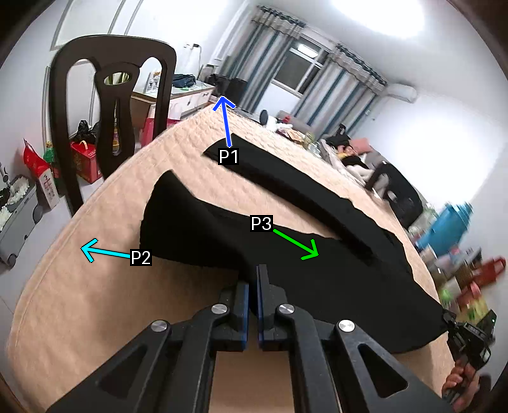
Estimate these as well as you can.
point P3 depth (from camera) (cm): 23.0
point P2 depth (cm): 12.3
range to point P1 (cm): 307.8
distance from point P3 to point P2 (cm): 25.2
